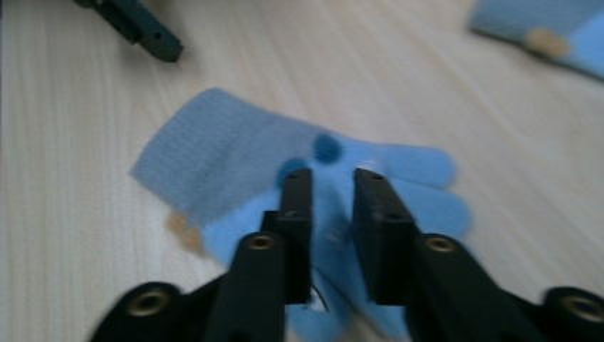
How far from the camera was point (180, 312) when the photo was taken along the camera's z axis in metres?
0.06

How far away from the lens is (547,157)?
0.13 m

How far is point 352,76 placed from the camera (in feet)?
0.52

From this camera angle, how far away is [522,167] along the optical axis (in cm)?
13.2

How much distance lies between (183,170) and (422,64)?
127 mm

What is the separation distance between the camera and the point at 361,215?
0.282 feet

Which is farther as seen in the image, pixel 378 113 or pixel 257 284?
pixel 378 113

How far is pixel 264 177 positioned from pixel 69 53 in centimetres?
15.6

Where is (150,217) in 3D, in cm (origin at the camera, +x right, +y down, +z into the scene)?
(-6.5, 2.0, 13.3)

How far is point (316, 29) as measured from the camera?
0.17 m

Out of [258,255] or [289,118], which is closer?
[258,255]

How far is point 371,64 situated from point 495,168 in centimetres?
7.7

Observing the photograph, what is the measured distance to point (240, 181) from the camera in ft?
0.41

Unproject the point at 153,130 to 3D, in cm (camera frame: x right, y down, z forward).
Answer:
(-7.4, -2.0, 15.3)

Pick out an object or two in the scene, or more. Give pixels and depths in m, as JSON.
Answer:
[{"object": "grey cuff", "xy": [235, 160], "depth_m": 0.127}]

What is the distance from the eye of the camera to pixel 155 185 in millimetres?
131

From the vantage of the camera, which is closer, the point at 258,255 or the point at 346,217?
the point at 258,255

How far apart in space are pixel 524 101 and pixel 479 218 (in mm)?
65
